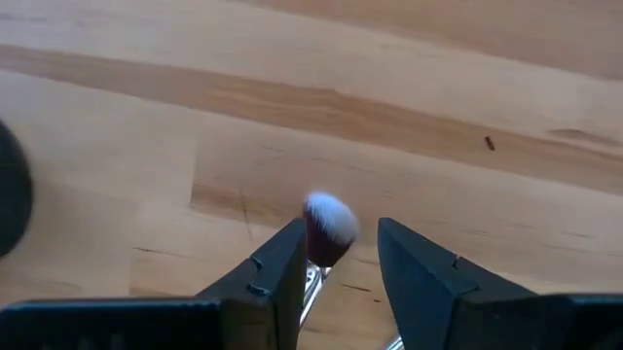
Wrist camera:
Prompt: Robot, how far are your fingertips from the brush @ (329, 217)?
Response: 2.0 cm

